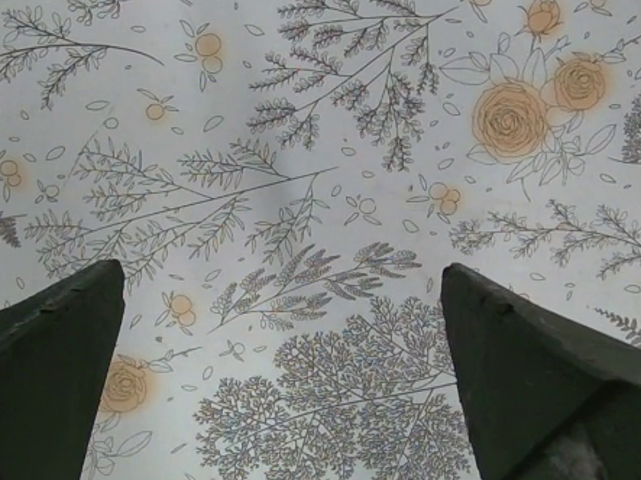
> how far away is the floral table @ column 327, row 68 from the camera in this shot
279 mm
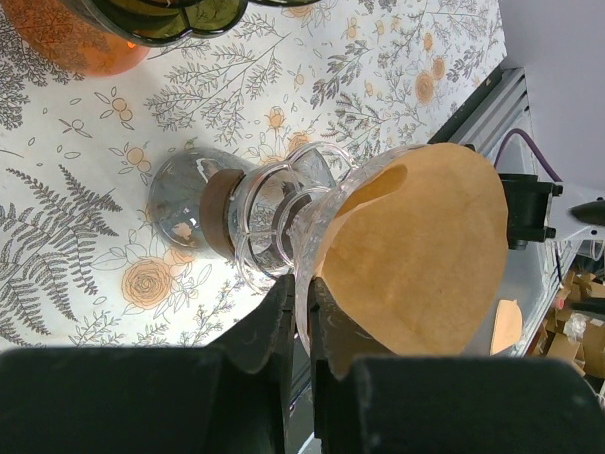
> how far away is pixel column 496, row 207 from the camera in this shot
173 mm
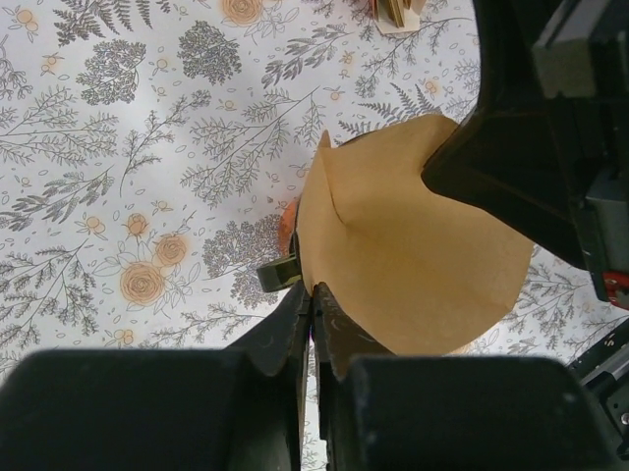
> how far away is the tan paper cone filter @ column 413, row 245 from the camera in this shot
184 mm
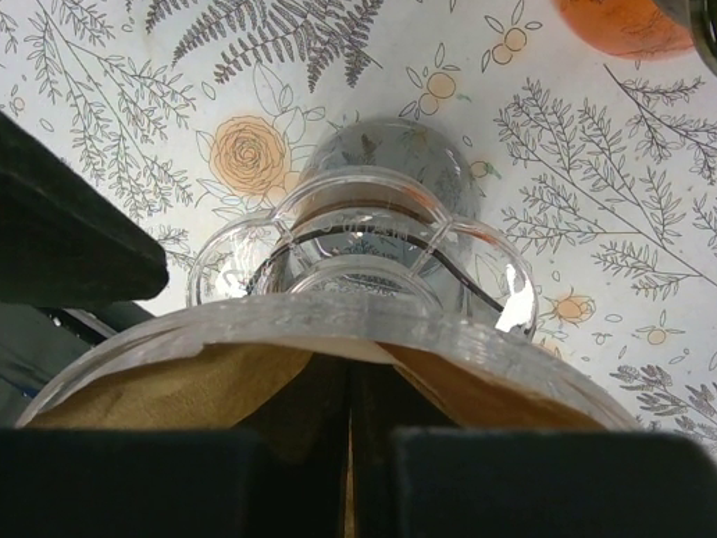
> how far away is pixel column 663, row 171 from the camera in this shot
253 mm
